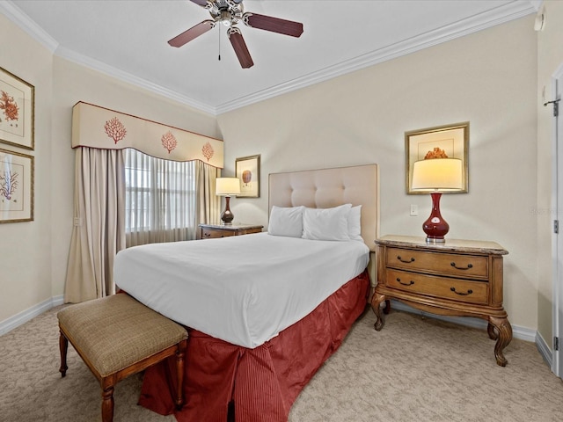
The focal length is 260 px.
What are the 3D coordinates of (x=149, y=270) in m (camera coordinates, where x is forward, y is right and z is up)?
(1.78, -0.90, -0.41)

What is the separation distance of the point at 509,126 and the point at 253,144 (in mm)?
3152

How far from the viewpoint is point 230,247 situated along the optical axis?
2326mm

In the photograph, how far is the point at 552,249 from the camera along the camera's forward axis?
1.90 metres

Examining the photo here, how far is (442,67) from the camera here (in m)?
2.63

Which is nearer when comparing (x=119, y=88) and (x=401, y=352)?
(x=401, y=352)

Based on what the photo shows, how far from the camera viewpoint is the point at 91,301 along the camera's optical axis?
172cm

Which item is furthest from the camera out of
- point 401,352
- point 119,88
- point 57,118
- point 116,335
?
point 119,88

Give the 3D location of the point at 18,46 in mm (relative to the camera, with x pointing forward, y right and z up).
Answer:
(2467, -2483, 1560)

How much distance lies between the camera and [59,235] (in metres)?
2.96

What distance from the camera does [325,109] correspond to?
11.3ft

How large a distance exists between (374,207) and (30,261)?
367 cm

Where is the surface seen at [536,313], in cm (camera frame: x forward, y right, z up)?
(222, 216, -87)

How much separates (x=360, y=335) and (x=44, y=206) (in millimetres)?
3483

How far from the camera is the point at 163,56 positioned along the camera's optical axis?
10.2 ft

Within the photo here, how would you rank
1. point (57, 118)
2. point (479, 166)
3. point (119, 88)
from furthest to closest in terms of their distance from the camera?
1. point (119, 88)
2. point (57, 118)
3. point (479, 166)

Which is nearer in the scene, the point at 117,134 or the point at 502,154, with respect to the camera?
the point at 502,154

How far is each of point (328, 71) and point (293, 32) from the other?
155 centimetres

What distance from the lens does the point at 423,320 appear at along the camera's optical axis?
104 inches

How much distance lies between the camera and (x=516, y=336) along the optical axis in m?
2.28

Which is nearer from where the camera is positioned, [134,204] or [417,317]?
[417,317]

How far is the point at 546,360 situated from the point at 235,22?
3427mm

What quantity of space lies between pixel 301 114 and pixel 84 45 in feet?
8.56
